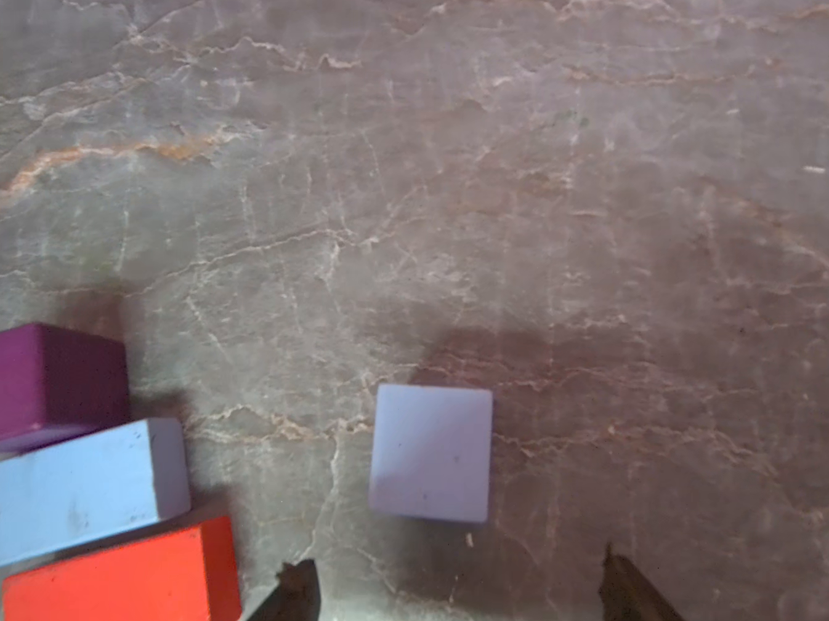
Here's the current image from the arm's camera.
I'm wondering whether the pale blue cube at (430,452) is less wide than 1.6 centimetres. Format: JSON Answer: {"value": false}
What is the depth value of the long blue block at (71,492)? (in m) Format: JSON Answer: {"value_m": 0.122}
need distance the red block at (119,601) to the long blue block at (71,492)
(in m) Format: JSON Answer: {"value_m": 0.033}
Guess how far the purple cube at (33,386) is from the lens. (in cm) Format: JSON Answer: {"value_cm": 11.4}
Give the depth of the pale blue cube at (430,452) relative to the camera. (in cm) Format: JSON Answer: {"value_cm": 10.3}
